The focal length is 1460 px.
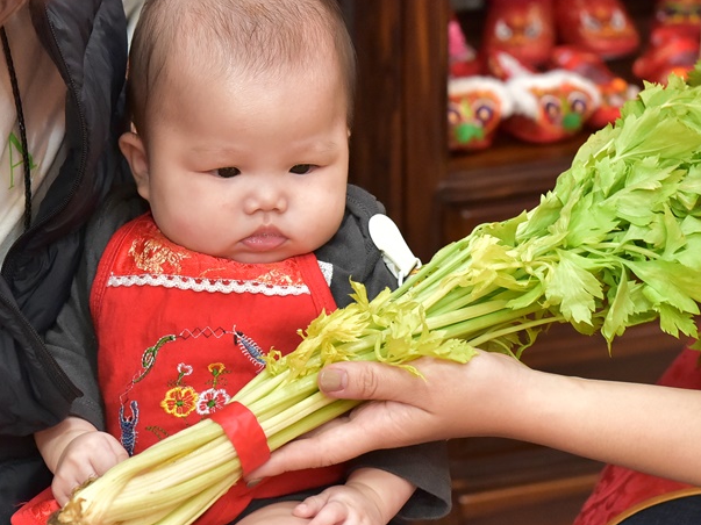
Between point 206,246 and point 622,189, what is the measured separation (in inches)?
16.6

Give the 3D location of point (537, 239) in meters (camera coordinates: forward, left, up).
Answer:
(1.44, -0.18, 0.02)

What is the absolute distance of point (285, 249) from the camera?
4.95ft

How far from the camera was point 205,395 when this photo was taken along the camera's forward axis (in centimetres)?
146

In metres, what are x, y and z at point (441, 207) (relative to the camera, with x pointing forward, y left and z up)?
(2.43, -0.15, 0.09)

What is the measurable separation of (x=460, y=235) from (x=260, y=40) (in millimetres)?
1019

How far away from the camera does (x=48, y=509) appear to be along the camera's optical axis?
1426mm

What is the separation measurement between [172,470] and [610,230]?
19.0 inches

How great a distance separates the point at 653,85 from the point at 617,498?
499mm

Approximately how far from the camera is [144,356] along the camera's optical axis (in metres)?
1.47

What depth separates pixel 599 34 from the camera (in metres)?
2.67

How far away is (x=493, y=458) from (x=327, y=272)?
1203 millimetres

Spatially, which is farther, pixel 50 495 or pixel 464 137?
pixel 464 137

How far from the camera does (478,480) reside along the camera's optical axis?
2.64 metres

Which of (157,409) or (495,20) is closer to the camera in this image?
(157,409)

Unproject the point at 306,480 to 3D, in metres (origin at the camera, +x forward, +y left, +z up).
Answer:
(1.47, 0.04, -0.22)

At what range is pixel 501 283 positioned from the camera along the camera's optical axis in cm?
143

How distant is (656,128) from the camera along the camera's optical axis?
1492mm

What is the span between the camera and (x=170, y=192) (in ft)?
4.90

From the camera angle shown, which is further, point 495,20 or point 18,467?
point 495,20

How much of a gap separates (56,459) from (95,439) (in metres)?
0.06
